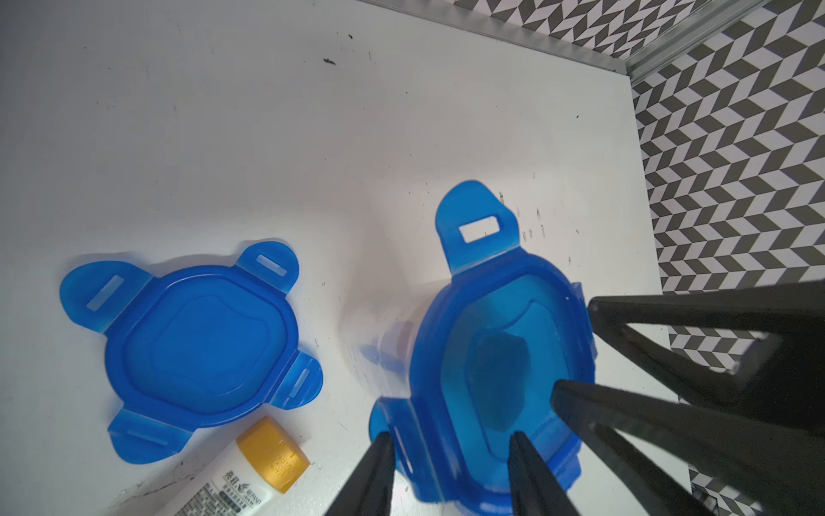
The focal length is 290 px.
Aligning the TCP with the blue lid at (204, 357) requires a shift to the left.
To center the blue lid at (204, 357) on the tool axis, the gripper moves 138 millimeters left and 29 millimeters down.
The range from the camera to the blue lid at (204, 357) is 170 millimeters.
